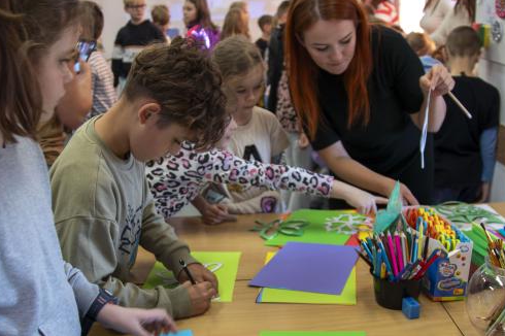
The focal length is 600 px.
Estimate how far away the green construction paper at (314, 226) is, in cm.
157.1
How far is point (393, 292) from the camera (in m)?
1.17
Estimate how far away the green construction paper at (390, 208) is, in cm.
131.1
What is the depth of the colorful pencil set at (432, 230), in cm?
128.9
